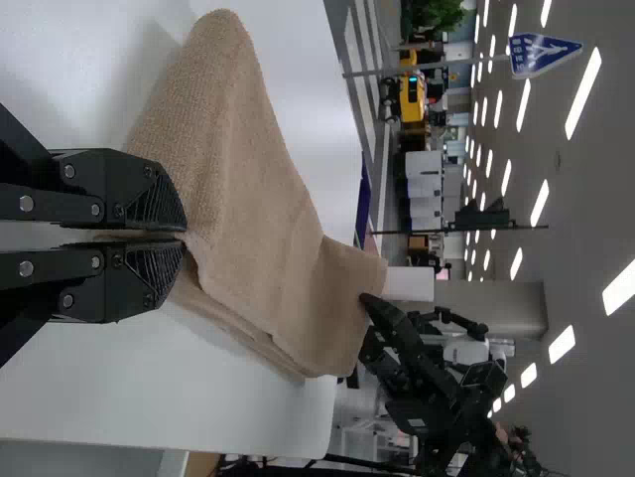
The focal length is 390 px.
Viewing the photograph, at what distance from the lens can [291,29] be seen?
0.465 meters

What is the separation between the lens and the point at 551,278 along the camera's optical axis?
5.729 meters

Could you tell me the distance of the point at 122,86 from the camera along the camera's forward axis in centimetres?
22.1

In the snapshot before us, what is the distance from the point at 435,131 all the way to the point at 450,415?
9.220 metres

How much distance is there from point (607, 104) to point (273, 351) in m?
5.048

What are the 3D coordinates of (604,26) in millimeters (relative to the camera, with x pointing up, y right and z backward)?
(2228, 3078, -4130)

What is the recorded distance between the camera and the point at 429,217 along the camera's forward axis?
9.026 m

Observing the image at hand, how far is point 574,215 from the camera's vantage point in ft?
16.120

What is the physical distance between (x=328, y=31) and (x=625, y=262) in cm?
430.6

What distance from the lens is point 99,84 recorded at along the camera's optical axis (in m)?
0.205

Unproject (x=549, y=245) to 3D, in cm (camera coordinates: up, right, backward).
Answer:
(-17.0, 351.4, -585.0)

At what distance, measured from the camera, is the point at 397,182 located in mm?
8901

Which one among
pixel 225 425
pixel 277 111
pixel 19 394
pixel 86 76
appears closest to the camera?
pixel 19 394

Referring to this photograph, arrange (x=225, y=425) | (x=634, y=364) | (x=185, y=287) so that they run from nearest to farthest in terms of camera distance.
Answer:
(x=185, y=287) → (x=225, y=425) → (x=634, y=364)

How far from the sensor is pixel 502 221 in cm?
523.6

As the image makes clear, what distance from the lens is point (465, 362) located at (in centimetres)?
294.5

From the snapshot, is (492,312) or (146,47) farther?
(492,312)

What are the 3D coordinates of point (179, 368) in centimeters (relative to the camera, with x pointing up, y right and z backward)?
(-9.0, -9.3, -26.1)

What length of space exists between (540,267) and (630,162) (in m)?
2.955

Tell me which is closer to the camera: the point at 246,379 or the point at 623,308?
the point at 246,379

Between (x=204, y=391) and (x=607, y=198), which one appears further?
(x=607, y=198)

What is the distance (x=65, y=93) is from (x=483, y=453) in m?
0.545

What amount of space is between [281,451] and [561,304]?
6044 mm
